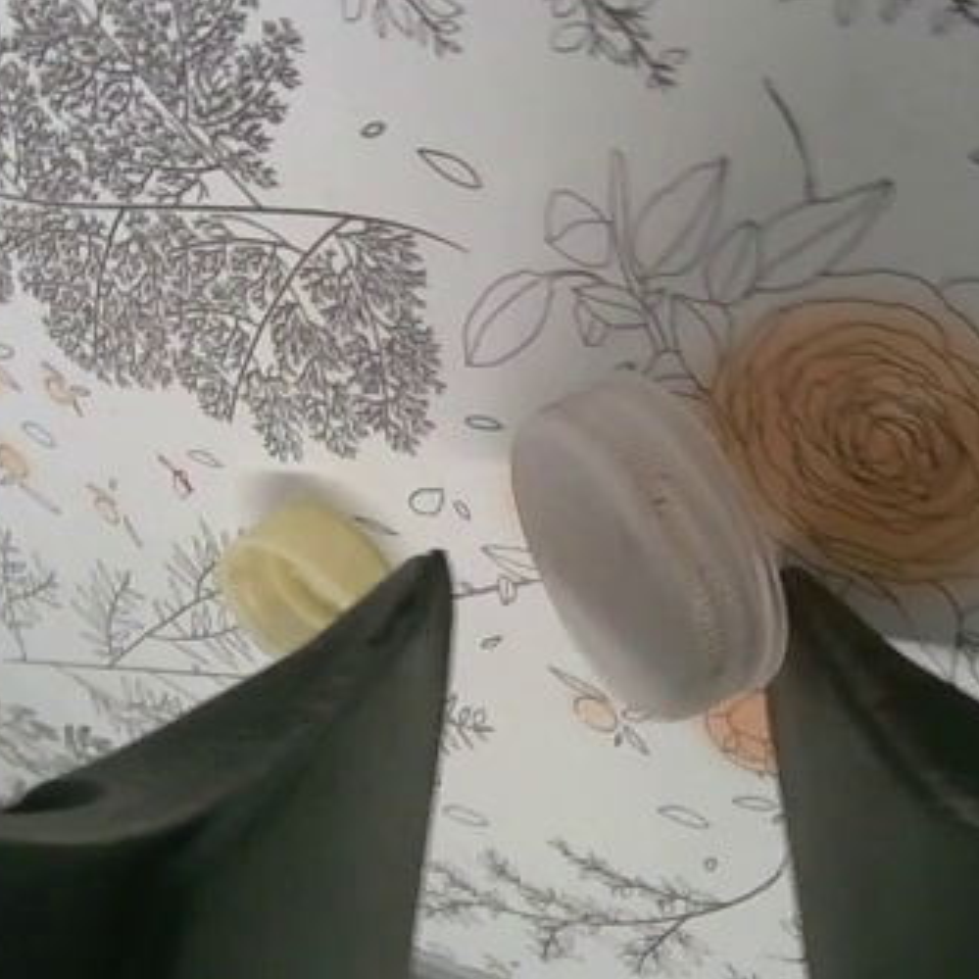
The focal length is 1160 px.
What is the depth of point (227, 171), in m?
0.16
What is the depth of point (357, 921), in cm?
9.7
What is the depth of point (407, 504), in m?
0.18
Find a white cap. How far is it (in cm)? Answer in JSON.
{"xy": [657, 560], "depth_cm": 12.6}
